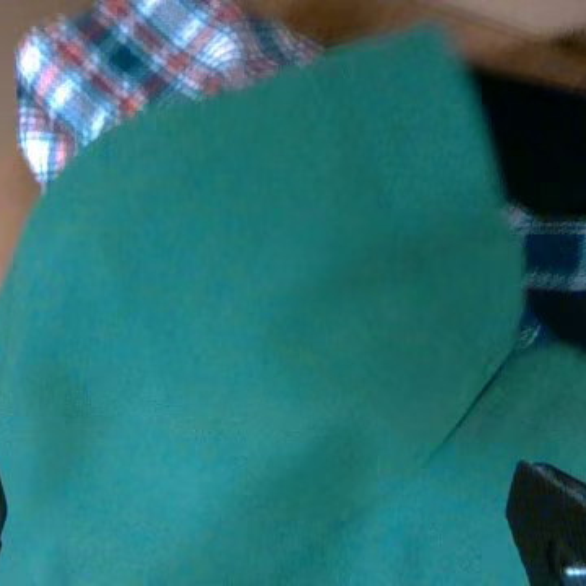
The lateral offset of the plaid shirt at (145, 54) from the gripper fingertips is 2.7 in left.
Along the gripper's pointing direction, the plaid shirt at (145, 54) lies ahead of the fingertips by 9.7 in.
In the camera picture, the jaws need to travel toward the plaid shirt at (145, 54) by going up.
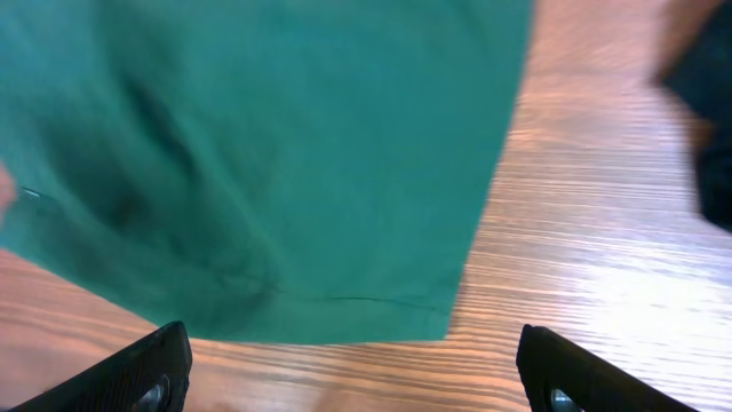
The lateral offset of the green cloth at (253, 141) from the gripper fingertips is 3.6 in left.
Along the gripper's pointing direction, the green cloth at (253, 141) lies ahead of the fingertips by 8.8 in.
